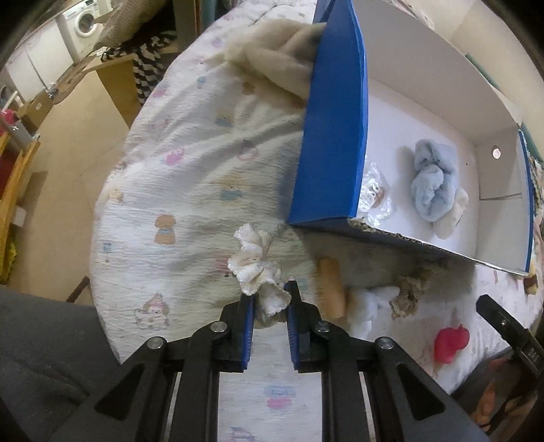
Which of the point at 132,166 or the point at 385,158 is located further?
the point at 385,158

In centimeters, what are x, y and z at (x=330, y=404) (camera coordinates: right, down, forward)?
(1.6, 4.6, 4.0)

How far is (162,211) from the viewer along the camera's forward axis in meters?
0.163

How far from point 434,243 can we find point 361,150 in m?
0.215

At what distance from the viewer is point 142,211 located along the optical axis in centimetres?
15.7

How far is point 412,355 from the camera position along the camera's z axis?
6.28 inches

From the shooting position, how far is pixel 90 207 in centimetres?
63.1

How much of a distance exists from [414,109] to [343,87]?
0.692 feet

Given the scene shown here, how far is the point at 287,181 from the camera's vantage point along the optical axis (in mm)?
187

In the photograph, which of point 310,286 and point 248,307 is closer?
point 248,307

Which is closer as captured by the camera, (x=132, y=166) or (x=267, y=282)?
(x=267, y=282)

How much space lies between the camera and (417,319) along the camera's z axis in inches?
6.86

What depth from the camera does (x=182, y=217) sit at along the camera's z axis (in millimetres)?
166

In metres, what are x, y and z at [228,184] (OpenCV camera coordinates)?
(-0.036, -0.041, 0.178)

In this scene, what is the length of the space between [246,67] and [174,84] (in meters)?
0.092

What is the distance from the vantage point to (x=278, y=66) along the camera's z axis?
185 millimetres

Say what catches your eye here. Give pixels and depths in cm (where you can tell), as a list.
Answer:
- brownish lace scrunchie (410, 292)
- cream frilly scrunchie (257, 269): 10.5 cm
- blue-sided box (335, 136): 10.3 cm
- crinkly wrapper (376, 190): 18.8 cm
- printed quilt (190, 177): 17.3 cm
- tan roll (332, 289): 16.3 cm

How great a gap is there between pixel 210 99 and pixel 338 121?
0.533 feet
